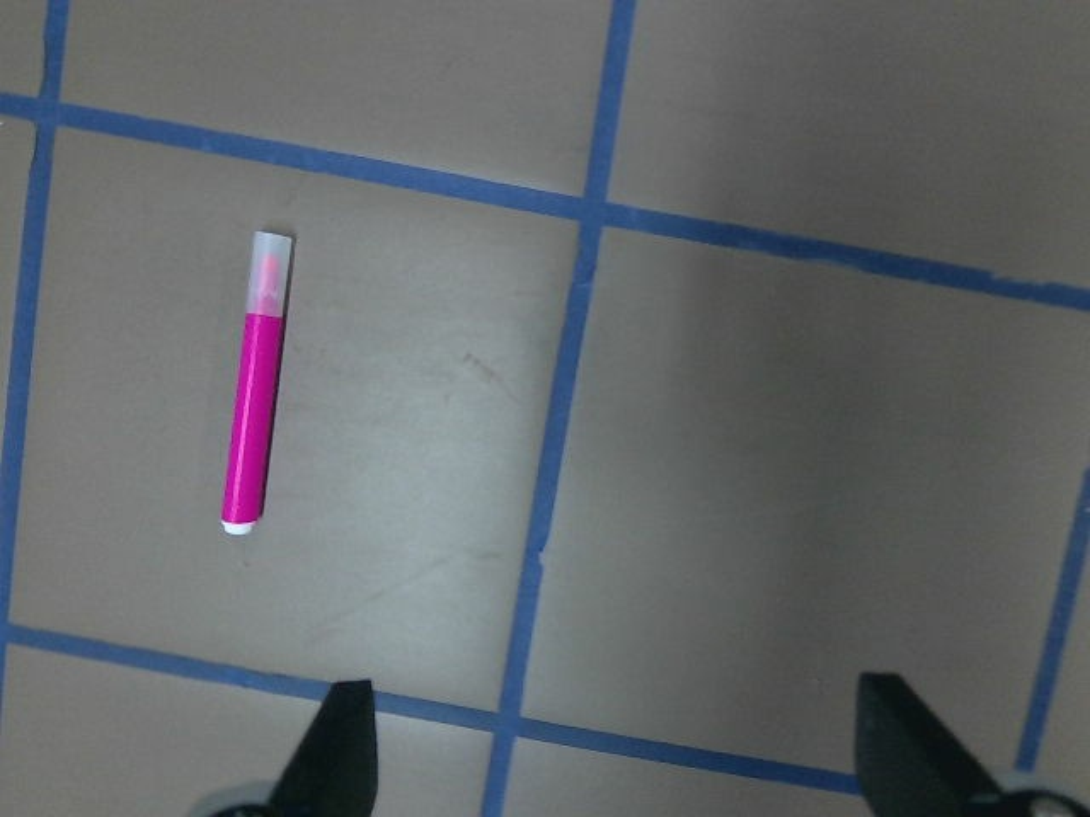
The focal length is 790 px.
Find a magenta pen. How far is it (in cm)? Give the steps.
Pixel: (263, 336)
Opposite edges: (239, 533), (274, 233)
Apparent size = √((274 - 239)² + (533 - 233)²) = 302 px
Actual size ≈ 13.3 cm
Depth = focal length × actual size / apparent size = 790 × 13.3 / 302 = 34.8 cm
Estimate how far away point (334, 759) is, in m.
0.120
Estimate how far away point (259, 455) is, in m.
0.353
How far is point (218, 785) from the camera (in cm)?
37.8
